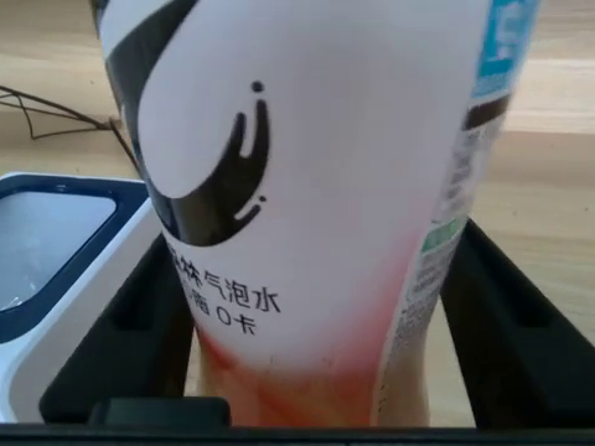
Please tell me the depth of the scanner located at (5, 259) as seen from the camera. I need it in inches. 5.9 in
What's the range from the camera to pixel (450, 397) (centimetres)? 16.9 cm
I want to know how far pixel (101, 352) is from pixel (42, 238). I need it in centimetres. 10.7 cm
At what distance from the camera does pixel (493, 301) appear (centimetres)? 8.8 cm
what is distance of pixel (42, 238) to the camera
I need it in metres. 0.158 m
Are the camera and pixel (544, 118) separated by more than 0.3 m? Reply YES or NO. YES
